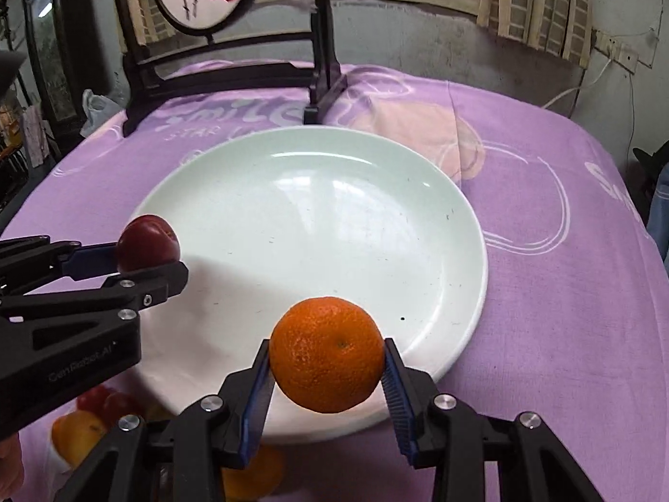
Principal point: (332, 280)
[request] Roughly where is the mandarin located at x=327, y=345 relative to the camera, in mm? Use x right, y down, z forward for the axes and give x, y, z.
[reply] (-1, 24, 94)
